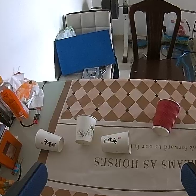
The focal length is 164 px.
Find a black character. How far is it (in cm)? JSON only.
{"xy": [115, 142], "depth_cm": 49.6}
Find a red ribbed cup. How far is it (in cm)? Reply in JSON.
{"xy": [165, 116], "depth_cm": 53.1}
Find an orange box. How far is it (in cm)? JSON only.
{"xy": [8, 151], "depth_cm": 48.7}
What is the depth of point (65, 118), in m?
0.64
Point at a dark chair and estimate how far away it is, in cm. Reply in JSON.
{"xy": [154, 41], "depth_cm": 122.2}
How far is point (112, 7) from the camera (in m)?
1.56
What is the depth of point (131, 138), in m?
0.57
